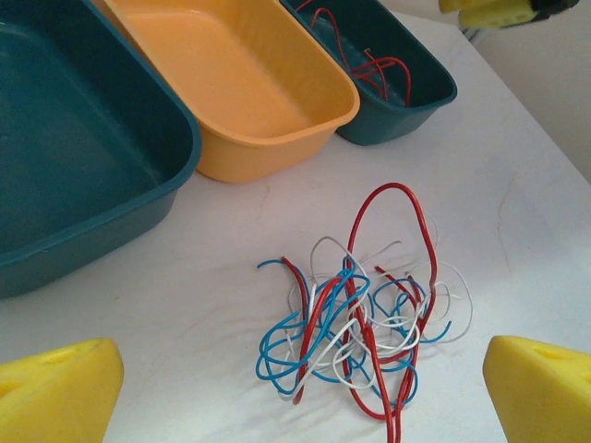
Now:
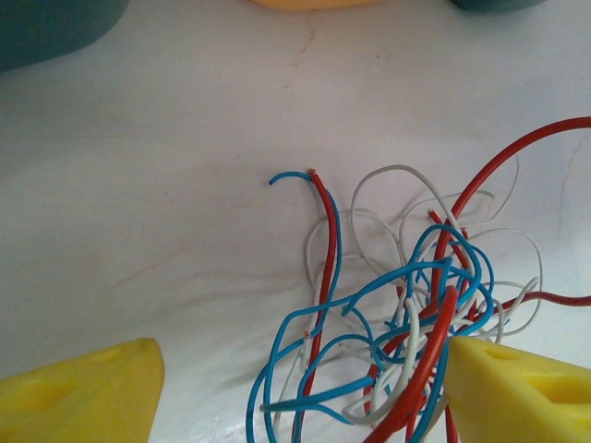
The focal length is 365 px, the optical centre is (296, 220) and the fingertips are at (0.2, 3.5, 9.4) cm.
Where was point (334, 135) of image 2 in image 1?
[293, 235]
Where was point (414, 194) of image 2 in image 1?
[359, 258]
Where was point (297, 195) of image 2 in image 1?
[277, 272]
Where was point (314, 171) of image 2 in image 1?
[284, 257]
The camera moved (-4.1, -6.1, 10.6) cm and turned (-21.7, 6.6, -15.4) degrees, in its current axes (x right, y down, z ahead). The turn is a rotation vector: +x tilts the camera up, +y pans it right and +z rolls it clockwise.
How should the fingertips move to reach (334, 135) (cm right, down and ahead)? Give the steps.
In image 1: (293, 235)
Lens distortion: small
Corrected for the turn = (293, 235) rotated by (21.7, -6.6, 15.4) degrees = (265, 86)
Shift in x = 265 - 334 = -69 px
Pixels from centre = 265 - 296 = -31 px
Depth = (focal length · move right - pixels from centre · move ahead) / shift = (365 · (-4.1) - (-31) · 10.6) / (-69) = (-1496.5 - (-328.6)) / (-69) = -1167.9 / (-69) = 16.9 cm
Right of the camera = (x - centre x) · depth / focal length = (334 - 296) · 16.9 / 365 = 1.8 cm
Down from the camera = (y - centre y) · depth / focal length = (135 - 220) · 16.9 / 365 = -3.9 cm
Offset = (right, down, depth) - fingertips = (1.8, -3.9, 16.9) - (0.2, 3.5, 9.4) = (1.6, -7.4, 7.5) cm
Would the fingertips close on that exact spot? no
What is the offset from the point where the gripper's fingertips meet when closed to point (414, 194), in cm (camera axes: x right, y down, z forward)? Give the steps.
In image 1: (359, 258)
Lens distortion: small
Corrected for the turn = (359, 258) rotated by (21.7, -6.6, 15.4) degrees = (324, 129)
Shift in x = 324 - 414 = -90 px
Pixels from centre = 324 - 296 = 28 px
Depth = (focal length · move right - pixels from centre · move ahead) / shift = (365 · (-4.1) - 28 · 10.6) / (-90) = (-1496.5 - 296.8) / (-90) = -1793.3 / (-90) = 19.9 cm
Right of the camera = (x - centre x) · depth / focal length = (414 - 296) · 19.9 / 365 = 6.4 cm
Down from the camera = (y - centre y) · depth / focal length = (194 - 220) · 19.9 / 365 = -1.4 cm
Offset = (right, down, depth) - fingertips = (6.4, -1.4, 19.9) - (0.2, 3.5, 9.4) = (6.2, -4.9, 10.5) cm
Would the fingertips close on that exact spot? no
